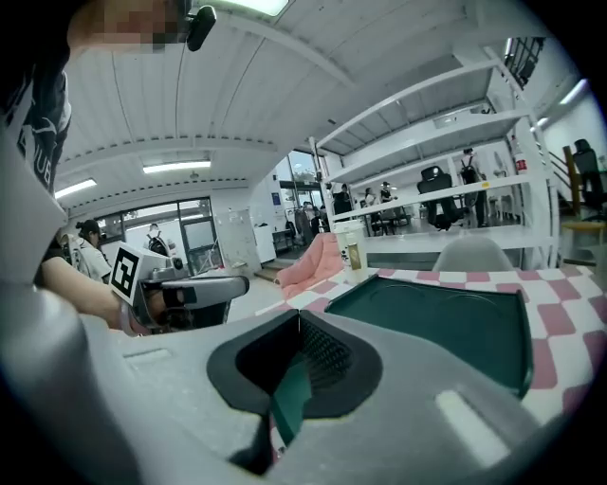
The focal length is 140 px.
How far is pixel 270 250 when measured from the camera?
4236 mm

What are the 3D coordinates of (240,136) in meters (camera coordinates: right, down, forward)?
(-1.105, -1.933, 2.240)

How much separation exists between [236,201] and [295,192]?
2.440 metres

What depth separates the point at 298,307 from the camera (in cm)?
36.3

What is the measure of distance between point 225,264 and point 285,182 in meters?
3.862

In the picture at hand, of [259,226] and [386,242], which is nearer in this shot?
[386,242]

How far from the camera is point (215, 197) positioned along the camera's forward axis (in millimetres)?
3819

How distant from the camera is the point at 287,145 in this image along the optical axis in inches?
104.72

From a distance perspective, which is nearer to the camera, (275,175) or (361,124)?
(361,124)

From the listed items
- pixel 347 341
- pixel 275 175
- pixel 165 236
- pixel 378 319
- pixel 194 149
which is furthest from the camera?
pixel 275 175

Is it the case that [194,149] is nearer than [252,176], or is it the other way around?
[194,149]

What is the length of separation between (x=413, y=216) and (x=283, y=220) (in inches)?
220.65

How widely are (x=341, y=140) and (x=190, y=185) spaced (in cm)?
400.6

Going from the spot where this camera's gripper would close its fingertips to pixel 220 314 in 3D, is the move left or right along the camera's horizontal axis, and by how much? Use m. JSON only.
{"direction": "left", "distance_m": 0.107}

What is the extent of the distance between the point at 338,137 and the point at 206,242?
4127 millimetres

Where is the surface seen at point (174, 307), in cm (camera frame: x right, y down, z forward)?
(-15.5, 8.5, 13.5)

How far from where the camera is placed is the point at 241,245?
3.744 m

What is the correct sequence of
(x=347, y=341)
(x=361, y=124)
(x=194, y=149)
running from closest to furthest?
(x=347, y=341) < (x=361, y=124) < (x=194, y=149)

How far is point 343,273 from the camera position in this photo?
53.7 cm

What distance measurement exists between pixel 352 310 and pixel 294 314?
0.445ft

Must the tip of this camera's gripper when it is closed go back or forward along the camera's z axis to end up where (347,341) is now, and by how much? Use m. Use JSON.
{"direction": "back", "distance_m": 0.037}

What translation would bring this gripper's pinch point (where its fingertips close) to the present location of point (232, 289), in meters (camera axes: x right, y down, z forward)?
(-0.076, 0.009, 0.057)

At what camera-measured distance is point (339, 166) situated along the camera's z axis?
21.920 ft

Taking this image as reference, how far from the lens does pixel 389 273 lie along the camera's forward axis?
1.380ft

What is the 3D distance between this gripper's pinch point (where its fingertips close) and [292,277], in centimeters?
135.8

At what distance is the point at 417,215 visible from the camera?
5144mm

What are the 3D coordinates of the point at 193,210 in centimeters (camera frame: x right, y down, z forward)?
(-306.2, -83.2, 353.6)
